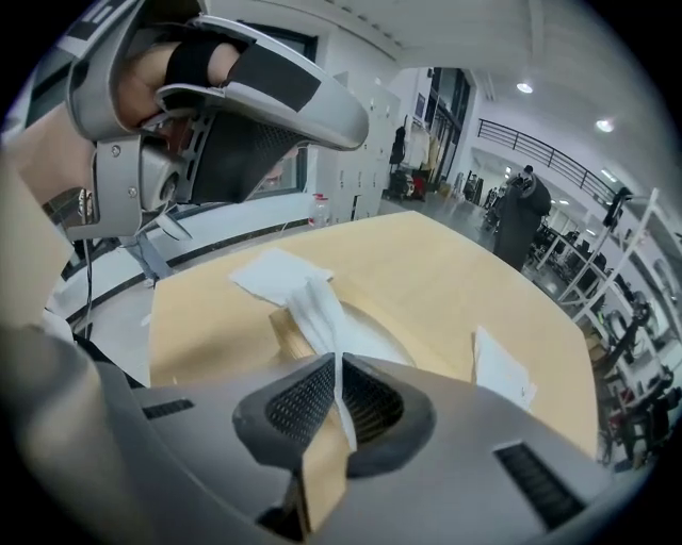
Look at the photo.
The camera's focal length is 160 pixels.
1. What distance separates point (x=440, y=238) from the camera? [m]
~0.54 metres
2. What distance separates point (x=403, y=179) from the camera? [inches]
~96 inches
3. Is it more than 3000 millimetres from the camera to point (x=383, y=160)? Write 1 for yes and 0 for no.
0
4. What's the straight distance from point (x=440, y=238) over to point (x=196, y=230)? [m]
~2.14 metres
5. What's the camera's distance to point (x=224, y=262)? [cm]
~32 centimetres
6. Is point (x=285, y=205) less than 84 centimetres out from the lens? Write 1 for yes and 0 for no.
0
